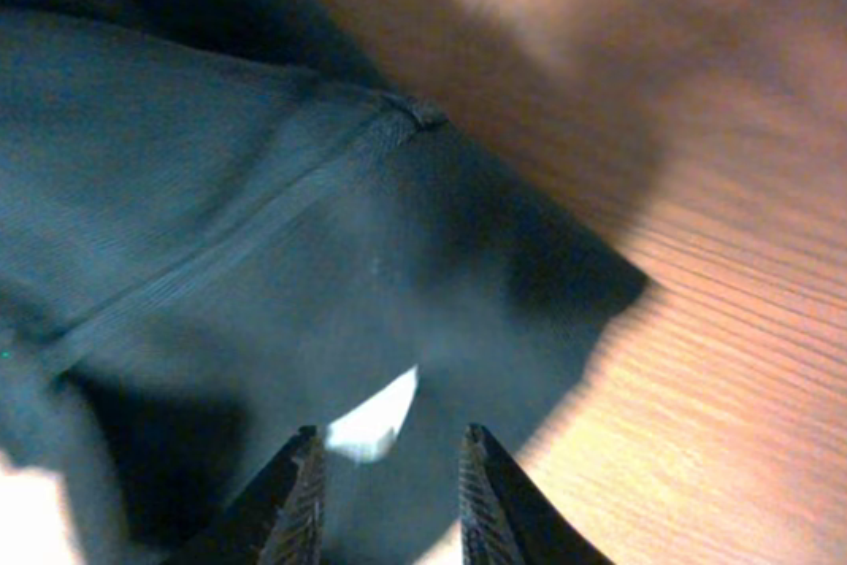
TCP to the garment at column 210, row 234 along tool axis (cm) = 7
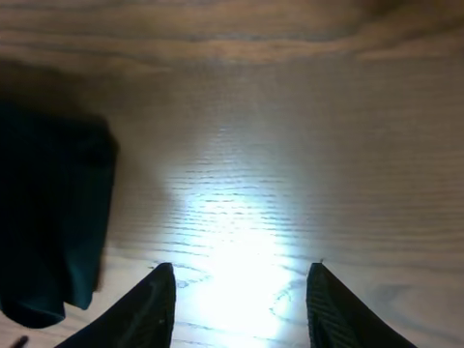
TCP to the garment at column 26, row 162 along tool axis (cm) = 15
